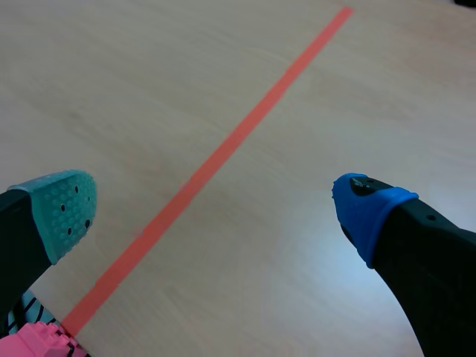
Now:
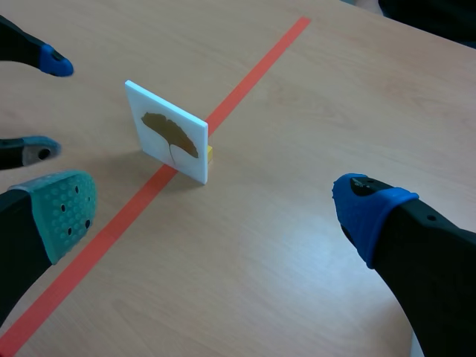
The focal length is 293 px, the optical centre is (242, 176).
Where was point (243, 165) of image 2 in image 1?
[288, 157]
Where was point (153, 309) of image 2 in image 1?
[202, 296]
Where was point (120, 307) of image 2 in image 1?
[171, 293]
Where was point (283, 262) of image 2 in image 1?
[331, 255]
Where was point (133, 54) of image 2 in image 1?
[178, 54]
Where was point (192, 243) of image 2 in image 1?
[238, 234]
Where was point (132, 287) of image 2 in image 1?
[182, 274]
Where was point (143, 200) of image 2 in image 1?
[191, 192]
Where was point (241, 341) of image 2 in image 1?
[289, 331]
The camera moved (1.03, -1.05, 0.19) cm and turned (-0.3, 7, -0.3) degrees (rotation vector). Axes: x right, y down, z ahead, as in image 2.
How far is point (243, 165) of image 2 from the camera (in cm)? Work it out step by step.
Same point in image 1: (288, 157)
Lens distortion: small
Corrected for the turn = (288, 157) rotated by (0.3, -7, 0.3) degrees = (252, 156)
Disparity in x = 252 - 243 = 9 px, too small to triangulate
Depth: about 35.4 cm
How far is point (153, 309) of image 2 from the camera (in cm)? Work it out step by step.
Same point in image 1: (202, 296)
Lens distortion: small
Corrected for the turn = (202, 296) rotated by (0.3, -7, 0.3) degrees = (164, 297)
Disparity in y = 297 - 309 = -12 px
Pixels from centre = 297 - 176 = 121 px
Depth = (focal length * move down - pixels from centre * move ahead) / disparity = (293 * (-1.05) - 121 * 0.19) / (-12) = (-307.65 - 22.99) / (-12) = -330.64 / (-12) = 27.6 cm
